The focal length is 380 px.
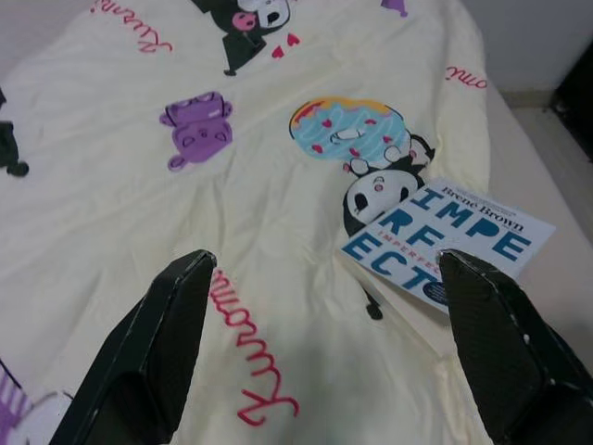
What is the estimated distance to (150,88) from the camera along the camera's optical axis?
19.00 inches

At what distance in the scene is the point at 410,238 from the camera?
403mm

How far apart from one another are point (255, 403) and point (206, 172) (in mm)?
238

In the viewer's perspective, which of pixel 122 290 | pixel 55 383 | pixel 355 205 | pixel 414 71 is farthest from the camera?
pixel 414 71

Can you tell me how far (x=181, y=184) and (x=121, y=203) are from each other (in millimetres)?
62

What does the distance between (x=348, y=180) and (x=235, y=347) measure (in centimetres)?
22.2

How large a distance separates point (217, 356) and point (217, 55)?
43.8cm

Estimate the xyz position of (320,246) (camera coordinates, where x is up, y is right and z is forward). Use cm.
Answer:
(-2.3, 1.9, 38.8)

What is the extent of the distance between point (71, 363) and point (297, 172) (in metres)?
0.27

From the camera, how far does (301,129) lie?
0.46 m

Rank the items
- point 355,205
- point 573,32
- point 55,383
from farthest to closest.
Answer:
point 573,32 > point 355,205 > point 55,383

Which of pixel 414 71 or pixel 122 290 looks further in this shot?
pixel 414 71

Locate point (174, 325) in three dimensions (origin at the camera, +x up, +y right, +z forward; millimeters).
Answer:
(-22, -27, 80)

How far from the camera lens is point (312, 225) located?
1.298 ft

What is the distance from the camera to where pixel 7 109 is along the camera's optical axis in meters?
0.43

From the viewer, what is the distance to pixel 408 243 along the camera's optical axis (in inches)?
15.70

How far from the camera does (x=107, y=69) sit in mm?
490

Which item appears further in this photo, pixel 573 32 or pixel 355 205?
pixel 573 32

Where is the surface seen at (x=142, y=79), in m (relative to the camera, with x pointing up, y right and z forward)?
(0.189, -0.209, 0.491)

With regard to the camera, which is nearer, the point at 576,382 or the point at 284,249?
the point at 576,382

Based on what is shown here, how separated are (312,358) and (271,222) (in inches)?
5.51

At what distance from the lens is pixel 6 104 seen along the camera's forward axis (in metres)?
0.43

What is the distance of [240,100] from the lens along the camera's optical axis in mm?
489
